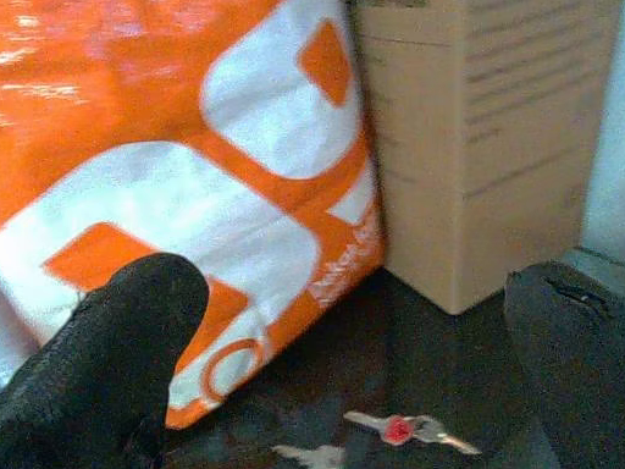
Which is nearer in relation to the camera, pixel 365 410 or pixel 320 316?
pixel 365 410

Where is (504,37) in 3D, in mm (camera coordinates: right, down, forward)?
(117, -120, 302)

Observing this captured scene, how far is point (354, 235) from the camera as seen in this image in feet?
1.311

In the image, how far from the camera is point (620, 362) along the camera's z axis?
2.65 inches

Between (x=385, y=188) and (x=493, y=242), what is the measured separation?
0.324 ft

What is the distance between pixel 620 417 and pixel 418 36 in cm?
30.1

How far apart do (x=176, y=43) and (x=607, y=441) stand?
26.0cm

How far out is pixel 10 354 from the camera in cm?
40.2

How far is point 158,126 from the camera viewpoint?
0.894 ft

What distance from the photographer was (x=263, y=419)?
1.197 feet

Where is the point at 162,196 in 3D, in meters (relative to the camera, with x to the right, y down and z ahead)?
(-0.087, -0.022, 0.287)

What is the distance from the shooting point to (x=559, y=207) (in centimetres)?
41.7

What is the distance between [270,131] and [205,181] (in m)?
0.052

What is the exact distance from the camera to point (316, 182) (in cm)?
34.9

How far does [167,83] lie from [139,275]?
20.9cm

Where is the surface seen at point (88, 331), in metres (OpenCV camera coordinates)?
(-0.031, 0.014, 0.068)

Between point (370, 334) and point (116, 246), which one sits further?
point (370, 334)

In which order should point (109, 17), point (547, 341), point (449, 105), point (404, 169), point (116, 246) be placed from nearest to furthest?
point (547, 341)
point (109, 17)
point (116, 246)
point (449, 105)
point (404, 169)

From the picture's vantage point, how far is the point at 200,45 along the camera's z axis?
26.9 centimetres

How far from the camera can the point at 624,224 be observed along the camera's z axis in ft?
1.489

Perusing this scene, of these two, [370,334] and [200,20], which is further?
[370,334]

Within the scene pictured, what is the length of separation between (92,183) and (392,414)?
0.250 meters

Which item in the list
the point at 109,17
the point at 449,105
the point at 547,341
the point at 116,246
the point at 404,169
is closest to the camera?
the point at 547,341
